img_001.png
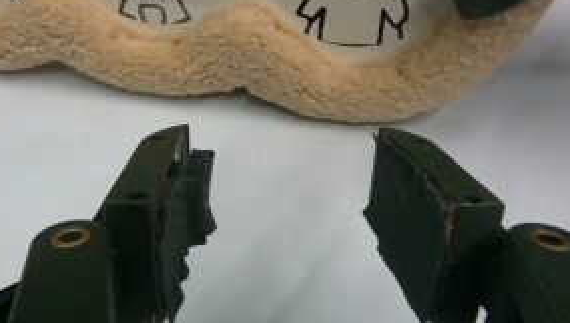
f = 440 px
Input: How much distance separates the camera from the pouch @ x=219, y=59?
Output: About 18.5 cm.
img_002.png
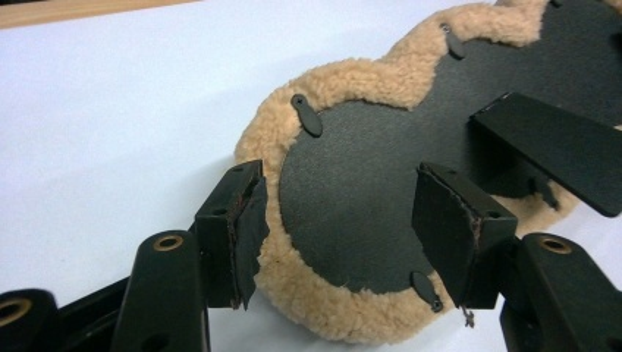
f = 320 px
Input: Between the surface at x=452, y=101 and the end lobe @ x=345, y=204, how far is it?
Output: About 7.2 cm.
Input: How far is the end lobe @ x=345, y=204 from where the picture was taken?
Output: About 13.4 cm.
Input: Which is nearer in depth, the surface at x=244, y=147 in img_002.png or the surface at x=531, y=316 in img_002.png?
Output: The surface at x=531, y=316 in img_002.png.
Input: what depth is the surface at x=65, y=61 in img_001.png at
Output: About 19.1 cm.
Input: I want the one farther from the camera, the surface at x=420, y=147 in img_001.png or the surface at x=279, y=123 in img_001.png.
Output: The surface at x=279, y=123 in img_001.png.
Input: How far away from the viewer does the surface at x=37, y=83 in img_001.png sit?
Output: About 19.9 cm.
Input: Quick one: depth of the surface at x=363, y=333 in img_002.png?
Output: About 13.0 cm.
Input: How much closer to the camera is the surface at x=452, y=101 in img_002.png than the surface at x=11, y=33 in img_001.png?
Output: 3.0 cm.
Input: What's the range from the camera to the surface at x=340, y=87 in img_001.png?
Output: About 18.9 cm.
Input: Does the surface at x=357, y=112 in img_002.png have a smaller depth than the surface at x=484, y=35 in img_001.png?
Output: Yes.
